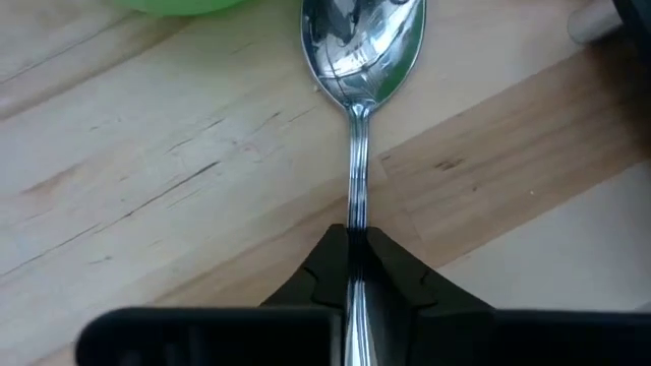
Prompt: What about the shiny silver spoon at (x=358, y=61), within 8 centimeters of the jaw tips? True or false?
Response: True

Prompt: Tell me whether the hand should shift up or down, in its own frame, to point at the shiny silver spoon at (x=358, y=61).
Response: Up

